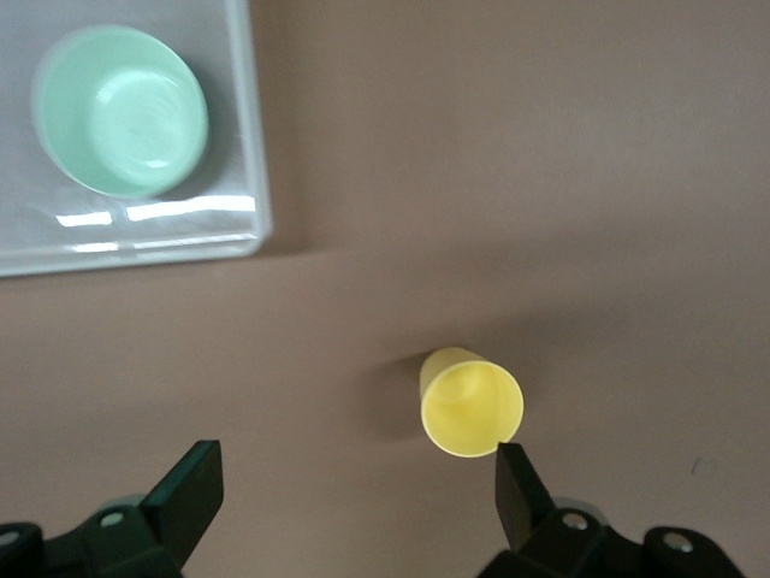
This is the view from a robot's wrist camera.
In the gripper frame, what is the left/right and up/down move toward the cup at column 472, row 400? 3.3 inches to the right / 2.1 inches down
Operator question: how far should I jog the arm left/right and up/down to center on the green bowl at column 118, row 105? 8.3 inches to the left / 7.7 inches up
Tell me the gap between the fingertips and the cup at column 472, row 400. Around 10.4 inches
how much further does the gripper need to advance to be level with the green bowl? Around 9.0 inches
